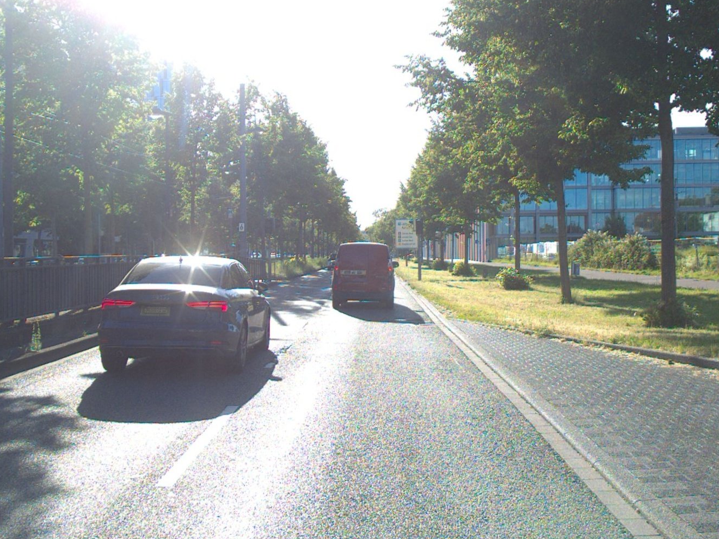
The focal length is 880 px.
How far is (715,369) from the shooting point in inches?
415

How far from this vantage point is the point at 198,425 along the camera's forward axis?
806 centimetres

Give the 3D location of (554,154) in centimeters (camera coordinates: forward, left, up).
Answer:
(2518, -566, 317)

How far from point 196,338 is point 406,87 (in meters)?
20.1

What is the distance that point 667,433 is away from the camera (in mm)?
7260

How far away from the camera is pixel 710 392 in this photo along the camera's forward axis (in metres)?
9.08

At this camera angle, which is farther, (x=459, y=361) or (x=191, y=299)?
(x=459, y=361)

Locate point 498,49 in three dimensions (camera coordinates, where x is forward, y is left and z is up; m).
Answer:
(18.49, -2.95, 4.46)

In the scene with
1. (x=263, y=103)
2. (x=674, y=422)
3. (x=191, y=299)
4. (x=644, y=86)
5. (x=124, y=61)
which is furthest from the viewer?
(x=263, y=103)

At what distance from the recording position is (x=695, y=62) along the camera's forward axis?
15.8 meters

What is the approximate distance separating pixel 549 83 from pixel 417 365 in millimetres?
7076

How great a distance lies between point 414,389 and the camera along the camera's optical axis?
33.2 feet

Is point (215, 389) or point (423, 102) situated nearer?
point (215, 389)

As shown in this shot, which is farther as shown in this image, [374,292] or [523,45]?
[374,292]

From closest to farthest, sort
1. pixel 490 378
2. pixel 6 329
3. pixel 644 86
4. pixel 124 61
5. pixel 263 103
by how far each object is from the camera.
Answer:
pixel 490 378, pixel 6 329, pixel 644 86, pixel 124 61, pixel 263 103

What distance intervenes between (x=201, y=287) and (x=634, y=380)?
516 cm

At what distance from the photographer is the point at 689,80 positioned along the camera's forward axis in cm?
1541

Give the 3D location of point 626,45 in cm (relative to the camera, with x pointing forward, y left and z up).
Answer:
(1733, -536, 429)

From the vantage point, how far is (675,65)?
682 inches

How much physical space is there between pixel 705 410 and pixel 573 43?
1017cm

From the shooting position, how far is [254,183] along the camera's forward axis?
48.0m

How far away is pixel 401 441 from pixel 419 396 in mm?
2355

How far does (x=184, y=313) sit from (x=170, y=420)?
180cm
